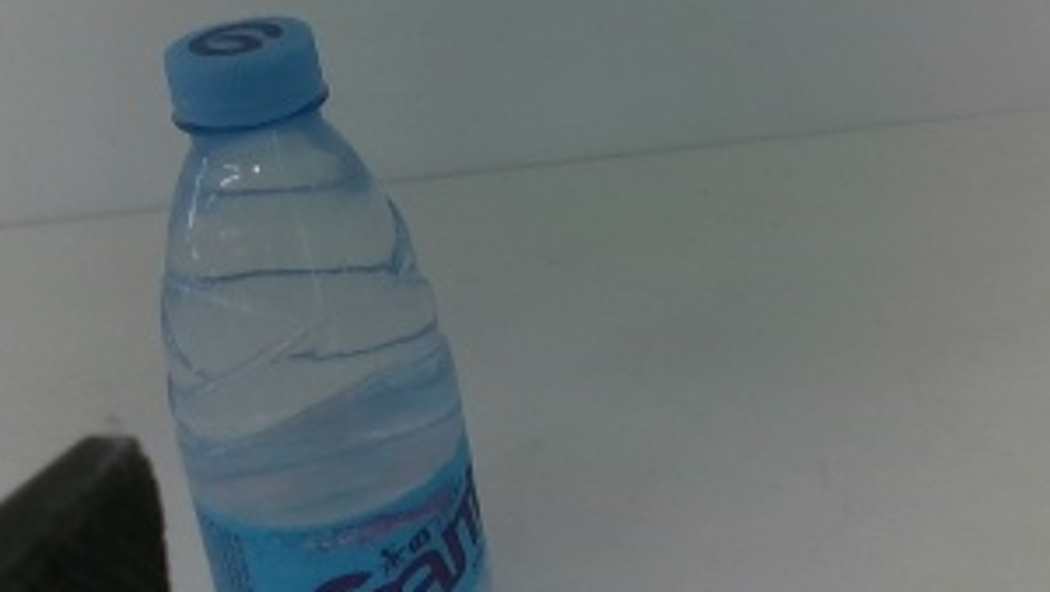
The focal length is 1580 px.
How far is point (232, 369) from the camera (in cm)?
34.2
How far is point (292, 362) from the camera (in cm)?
34.3
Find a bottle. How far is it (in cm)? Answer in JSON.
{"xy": [309, 362], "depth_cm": 34.4}
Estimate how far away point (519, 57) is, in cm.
65.0
